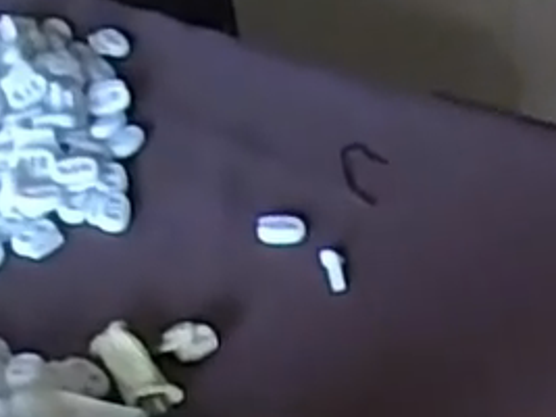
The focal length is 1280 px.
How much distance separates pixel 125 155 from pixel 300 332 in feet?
0.446

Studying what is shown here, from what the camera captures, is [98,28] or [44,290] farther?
[98,28]

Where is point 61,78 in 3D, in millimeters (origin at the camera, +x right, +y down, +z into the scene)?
(-107, -65, 629)

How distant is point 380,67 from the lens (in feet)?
7.258

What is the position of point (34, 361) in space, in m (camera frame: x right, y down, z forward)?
(-0.093, 0.059, 0.482)

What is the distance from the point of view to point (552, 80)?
226.8cm

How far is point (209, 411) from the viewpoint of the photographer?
0.486 meters

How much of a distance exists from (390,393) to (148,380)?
9.6 centimetres

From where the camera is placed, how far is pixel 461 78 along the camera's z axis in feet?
7.400

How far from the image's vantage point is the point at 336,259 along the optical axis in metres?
0.551

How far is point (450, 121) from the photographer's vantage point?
638 millimetres

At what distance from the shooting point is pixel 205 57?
67.4cm

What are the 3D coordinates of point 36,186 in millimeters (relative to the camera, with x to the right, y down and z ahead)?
(-109, -10, 574)

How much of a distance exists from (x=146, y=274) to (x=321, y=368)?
0.092m

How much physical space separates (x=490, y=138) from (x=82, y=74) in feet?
0.666

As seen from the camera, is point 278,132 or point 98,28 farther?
point 98,28

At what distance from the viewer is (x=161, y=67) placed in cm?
66.9

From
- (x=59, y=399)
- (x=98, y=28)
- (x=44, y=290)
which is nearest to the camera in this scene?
(x=59, y=399)

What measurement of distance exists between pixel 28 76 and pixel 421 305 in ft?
0.730

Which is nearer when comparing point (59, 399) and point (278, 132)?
point (59, 399)

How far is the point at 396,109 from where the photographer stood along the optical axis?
0.639 metres

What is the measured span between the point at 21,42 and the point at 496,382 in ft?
0.974

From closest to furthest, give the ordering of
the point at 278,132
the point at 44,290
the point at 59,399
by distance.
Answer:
the point at 59,399
the point at 44,290
the point at 278,132
